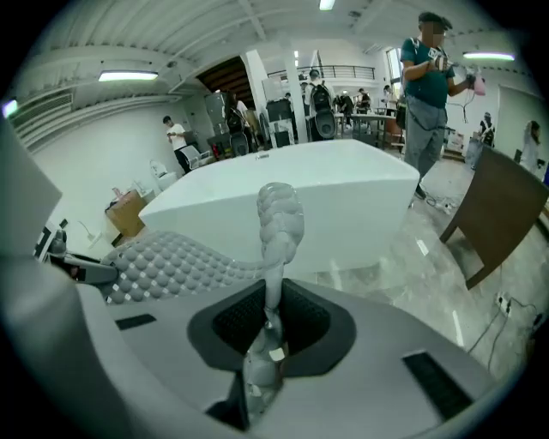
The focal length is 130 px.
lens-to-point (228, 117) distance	1.8 metres
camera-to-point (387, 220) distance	0.5 metres
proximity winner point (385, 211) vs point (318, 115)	point (385, 211)
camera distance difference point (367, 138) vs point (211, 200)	1.9 metres
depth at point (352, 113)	2.3 metres
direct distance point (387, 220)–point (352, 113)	3.2 metres
